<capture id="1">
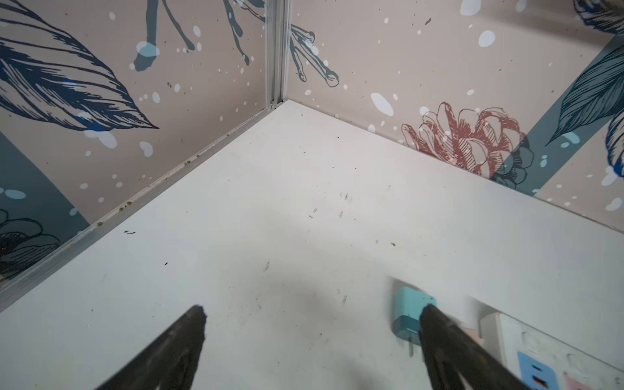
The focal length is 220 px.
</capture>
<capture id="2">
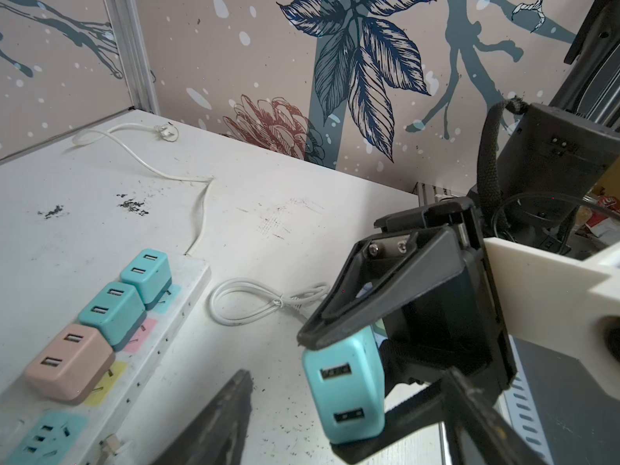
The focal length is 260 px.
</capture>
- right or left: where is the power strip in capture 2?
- left
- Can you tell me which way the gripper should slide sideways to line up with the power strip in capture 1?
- right
